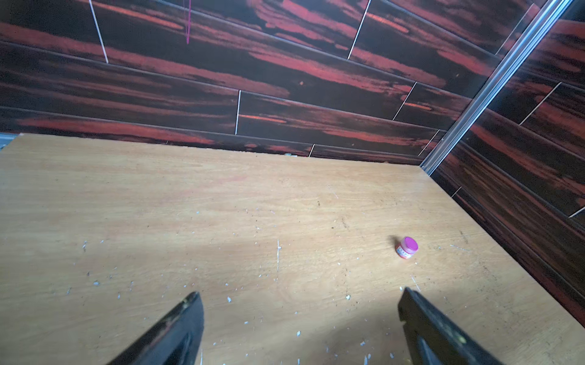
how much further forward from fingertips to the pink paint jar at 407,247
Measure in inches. About 10.2 inches.
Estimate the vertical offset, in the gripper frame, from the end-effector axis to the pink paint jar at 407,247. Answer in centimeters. You'd move 21.1 centimeters down.
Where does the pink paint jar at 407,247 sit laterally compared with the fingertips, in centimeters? Roughly 22.1 centimeters right.
